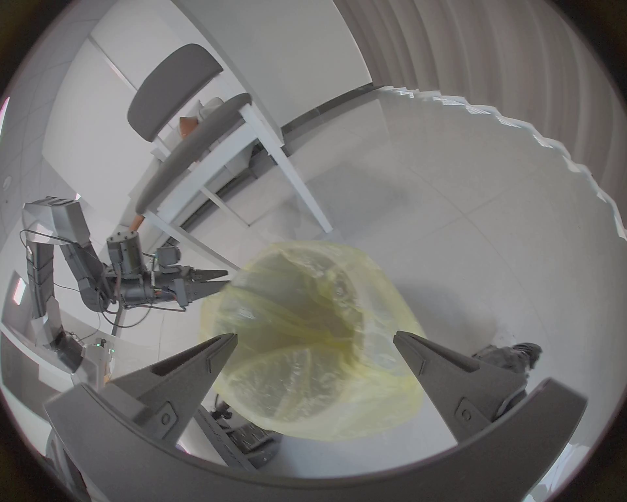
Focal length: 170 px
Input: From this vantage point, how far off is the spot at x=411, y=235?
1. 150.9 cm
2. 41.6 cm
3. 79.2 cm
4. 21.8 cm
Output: 2
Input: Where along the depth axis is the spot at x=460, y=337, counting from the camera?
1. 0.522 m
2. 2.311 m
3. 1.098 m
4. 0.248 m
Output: 4
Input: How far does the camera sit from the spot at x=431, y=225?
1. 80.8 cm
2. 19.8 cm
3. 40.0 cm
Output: 3
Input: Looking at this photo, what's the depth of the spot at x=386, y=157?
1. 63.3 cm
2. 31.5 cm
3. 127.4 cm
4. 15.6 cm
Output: 1
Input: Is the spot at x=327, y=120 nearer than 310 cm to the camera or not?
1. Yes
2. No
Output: 1
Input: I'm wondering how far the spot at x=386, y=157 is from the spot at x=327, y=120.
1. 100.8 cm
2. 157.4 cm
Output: 1
